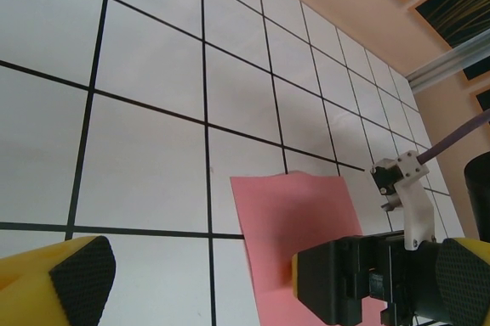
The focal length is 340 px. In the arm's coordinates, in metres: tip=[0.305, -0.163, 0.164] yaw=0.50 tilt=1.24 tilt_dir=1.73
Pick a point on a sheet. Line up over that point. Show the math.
Sheet: pixel (289, 213)
Spot straight below the gripper: (79, 312)
Error right in the image: about 0.167 m
Error up in the image: about 0.105 m
Image right, in the arm's axes = (cos(yaw), sin(yaw)) = (cos(0.50), sin(0.50)) = (0.878, 0.479)
Image up, in the arm's axes = (-sin(yaw), cos(yaw)) = (-0.479, 0.878)
Move = error right * image right + error up * image up = 0.167 * (0.878, 0.479) + 0.105 * (-0.479, 0.878) = (0.096, 0.172) m
New position = tip + move = (0.305, -0.163) + (0.096, 0.172) = (0.401, 0.009) m
Length of the move = sqrt(0.096^2 + 0.172^2) = 0.197 m
Lined up already (within 0.02 m)? 0.197 >= 0.02, so no
